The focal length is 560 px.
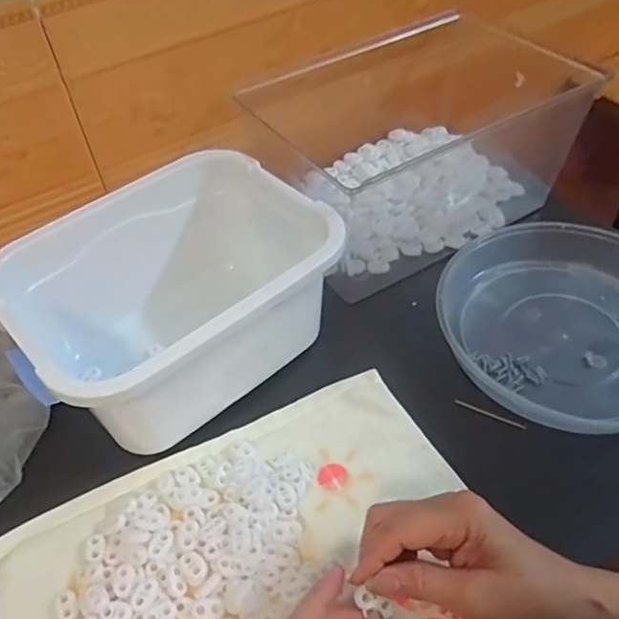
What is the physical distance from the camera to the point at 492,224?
0.626 meters

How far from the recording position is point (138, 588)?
358 mm

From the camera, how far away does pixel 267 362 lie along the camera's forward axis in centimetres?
50.5

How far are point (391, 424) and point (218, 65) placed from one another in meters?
0.372

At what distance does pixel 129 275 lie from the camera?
0.517 metres

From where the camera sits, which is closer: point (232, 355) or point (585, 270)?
point (232, 355)

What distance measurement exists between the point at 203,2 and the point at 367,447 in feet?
1.331

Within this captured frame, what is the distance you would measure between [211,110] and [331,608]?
1.538 ft

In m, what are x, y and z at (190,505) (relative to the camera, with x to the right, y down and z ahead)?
(-0.090, 0.147, 0.403)

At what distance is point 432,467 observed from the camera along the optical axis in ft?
1.393

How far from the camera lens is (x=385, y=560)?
30.7cm

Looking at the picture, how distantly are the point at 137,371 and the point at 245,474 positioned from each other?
0.392ft

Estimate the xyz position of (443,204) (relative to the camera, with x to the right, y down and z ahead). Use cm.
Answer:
(14.7, -11.3, 63.4)

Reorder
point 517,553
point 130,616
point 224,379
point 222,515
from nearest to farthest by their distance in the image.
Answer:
point 517,553 → point 130,616 → point 222,515 → point 224,379

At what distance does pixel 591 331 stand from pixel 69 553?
0.486m

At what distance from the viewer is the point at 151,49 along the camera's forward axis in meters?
0.515

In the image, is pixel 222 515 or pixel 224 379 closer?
pixel 222 515

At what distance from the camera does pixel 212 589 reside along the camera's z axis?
359 millimetres

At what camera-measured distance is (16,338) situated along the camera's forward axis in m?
0.384

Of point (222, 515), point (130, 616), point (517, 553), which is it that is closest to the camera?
point (517, 553)

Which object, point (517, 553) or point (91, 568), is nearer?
point (517, 553)

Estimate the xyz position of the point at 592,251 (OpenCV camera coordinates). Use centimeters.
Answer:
(28.2, -5.6, 57.1)

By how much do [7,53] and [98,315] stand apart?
212 millimetres
